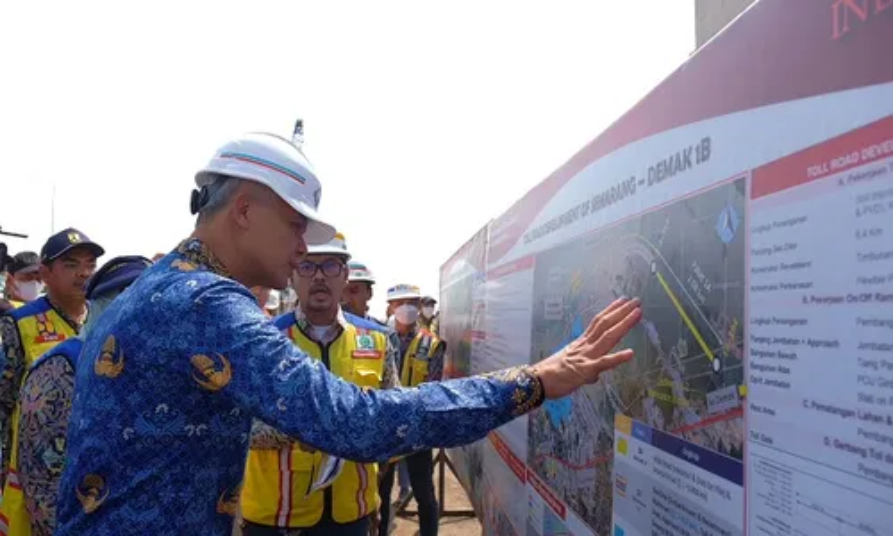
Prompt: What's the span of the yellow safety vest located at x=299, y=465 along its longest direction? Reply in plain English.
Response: Lengthwise, the yellow safety vest located at x=299, y=465 comes in at around 0.64 meters.

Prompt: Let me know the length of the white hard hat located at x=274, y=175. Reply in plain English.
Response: Along its longest axis, the white hard hat located at x=274, y=175 measures 0.26 meters.

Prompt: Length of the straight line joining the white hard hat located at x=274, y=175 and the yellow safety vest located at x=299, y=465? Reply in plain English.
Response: The actual distance between the white hard hat located at x=274, y=175 and the yellow safety vest located at x=299, y=465 is close to 1.32 meters.

